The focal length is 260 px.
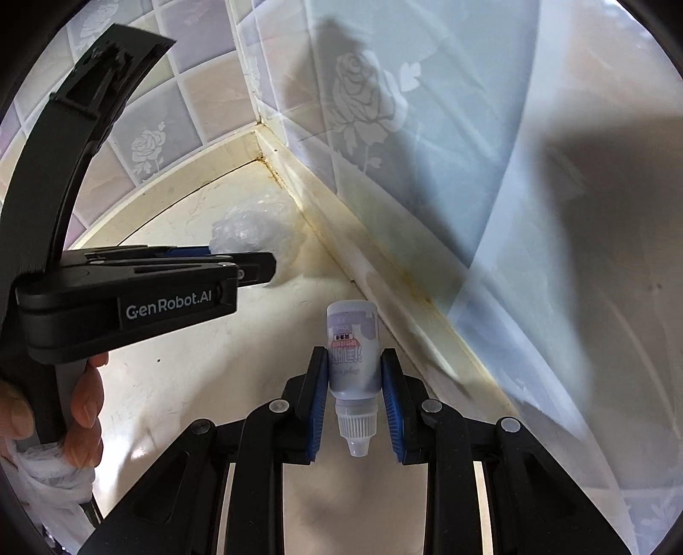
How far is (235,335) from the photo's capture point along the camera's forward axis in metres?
0.139

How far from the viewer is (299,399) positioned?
80 mm

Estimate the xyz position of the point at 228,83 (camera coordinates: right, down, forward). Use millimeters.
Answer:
(-131, -225, 192)

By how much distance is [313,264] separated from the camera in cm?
16.4

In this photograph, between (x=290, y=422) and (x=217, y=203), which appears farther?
(x=217, y=203)

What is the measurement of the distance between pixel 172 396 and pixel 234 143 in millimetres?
254

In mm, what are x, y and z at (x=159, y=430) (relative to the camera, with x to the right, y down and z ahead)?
(-114, 82, 111)

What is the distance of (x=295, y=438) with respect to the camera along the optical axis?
0.209ft

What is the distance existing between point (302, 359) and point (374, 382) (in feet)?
0.150

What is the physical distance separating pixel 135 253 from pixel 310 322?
111mm

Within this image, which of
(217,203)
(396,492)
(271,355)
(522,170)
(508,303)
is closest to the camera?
(522,170)

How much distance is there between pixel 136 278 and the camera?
6.4 cm

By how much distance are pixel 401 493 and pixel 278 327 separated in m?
0.107

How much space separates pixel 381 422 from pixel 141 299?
0.114 m

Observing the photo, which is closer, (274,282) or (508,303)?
(508,303)

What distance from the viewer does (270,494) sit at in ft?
0.139

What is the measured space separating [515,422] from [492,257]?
0.167ft

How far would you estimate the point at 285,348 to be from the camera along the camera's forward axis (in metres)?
0.136

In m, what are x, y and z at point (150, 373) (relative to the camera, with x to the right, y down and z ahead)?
(-0.130, 0.052, 0.130)

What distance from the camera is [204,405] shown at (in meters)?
0.119

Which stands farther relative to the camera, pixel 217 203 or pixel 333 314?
pixel 217 203

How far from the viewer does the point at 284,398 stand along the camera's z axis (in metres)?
0.081

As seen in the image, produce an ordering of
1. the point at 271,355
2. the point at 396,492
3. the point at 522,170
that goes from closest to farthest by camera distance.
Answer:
the point at 522,170, the point at 396,492, the point at 271,355
